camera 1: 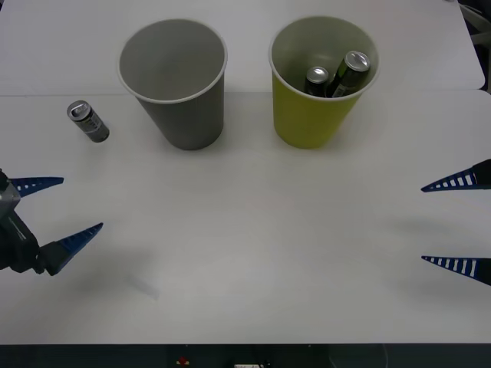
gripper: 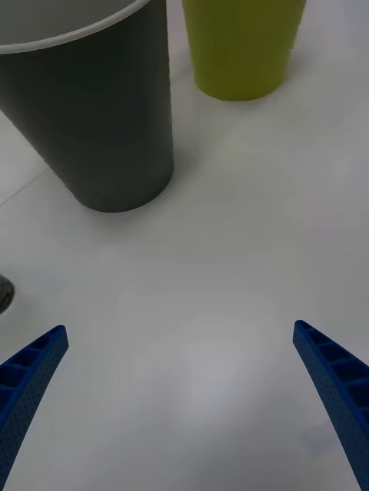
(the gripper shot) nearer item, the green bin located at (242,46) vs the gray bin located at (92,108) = The gray bin
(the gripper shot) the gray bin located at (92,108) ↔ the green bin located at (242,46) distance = 27.1 centimeters
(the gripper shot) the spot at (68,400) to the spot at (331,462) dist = 24.8 centimeters
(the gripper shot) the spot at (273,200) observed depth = 39.3 centimeters
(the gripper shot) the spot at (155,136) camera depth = 32.6 centimeters
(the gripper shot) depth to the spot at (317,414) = 27.6 centimeters
